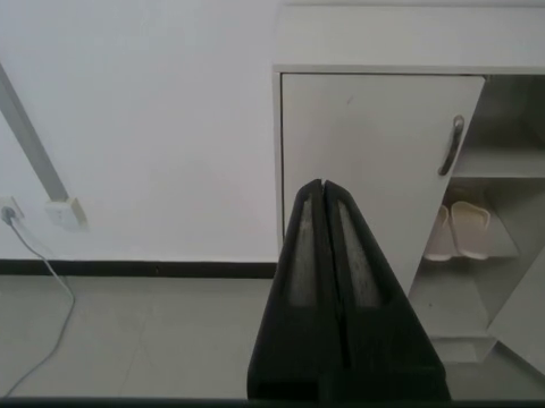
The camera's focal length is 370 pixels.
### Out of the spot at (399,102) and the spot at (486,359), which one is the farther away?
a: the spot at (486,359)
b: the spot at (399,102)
a

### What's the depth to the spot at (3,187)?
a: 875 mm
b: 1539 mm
a

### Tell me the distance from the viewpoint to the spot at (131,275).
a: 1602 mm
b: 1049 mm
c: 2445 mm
b

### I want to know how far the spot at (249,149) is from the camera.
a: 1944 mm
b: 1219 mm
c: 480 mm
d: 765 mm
d

